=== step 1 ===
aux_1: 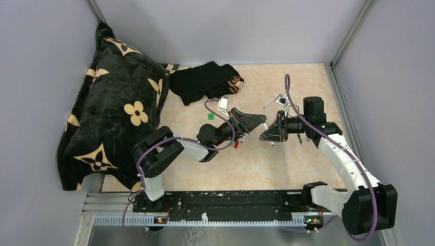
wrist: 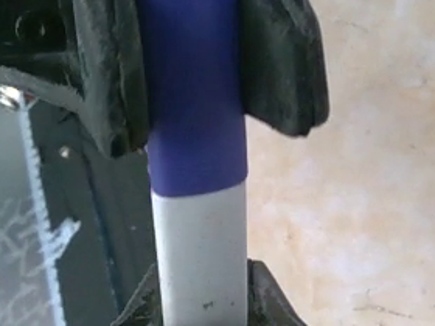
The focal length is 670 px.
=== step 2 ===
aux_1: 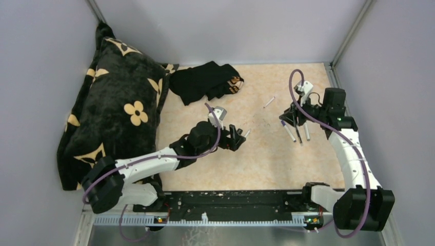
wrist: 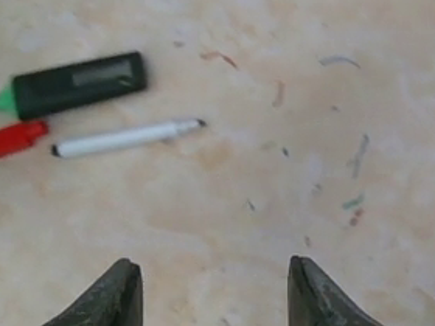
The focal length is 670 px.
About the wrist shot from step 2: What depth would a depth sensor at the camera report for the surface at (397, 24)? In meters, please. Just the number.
0.367

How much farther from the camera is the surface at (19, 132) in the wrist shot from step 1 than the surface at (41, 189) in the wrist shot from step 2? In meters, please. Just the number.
0.223

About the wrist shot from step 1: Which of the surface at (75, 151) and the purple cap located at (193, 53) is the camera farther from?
surface at (75, 151)

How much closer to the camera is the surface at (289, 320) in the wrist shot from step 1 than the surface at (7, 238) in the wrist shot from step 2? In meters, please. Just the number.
0.264

